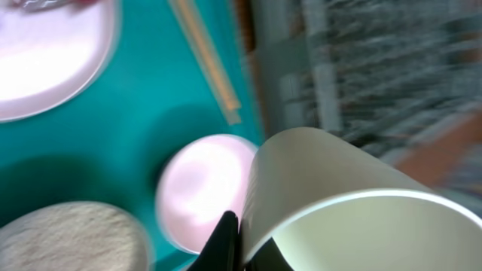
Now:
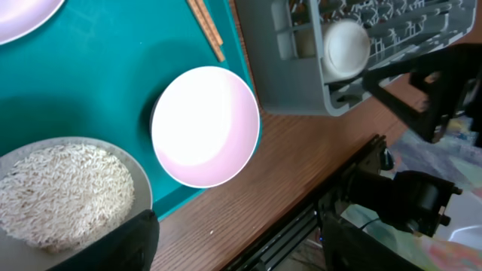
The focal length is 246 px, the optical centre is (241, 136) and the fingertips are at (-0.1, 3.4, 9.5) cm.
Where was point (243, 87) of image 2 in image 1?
[250, 156]
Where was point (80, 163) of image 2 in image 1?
[84, 223]
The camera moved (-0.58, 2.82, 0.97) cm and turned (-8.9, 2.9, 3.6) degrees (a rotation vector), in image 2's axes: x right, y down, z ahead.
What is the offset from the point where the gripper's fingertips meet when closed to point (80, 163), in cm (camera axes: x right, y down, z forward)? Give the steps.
Match in image 1: (84, 223)
Lens distortion: small
Corrected for the turn = (84, 223) rotated by (8.9, -2.9, -3.6) degrees = (78, 194)
Parallax in y = 194 − 163 = 31 px
Pixels from centre = 194 − 136 = 58 px
Depth = (focal length × move down − pixels from centre × move ahead) ÷ parallax = (246 × 2.82 − 58 × 0.97) ÷ 31 = (693.72 − 56.26) ÷ 31 = 637.46 ÷ 31 = 20.6 cm
Right of the camera ≈ -13.7 cm
Down from the camera ≈ 2.3 cm
From the fingertips = (right, down, depth) − fingertips = (-13.7, 2.3, 20.6) − (-0.1, 3.4, 9.5) = (-13.6, -1.1, 11.1) cm
Between the fingers? no
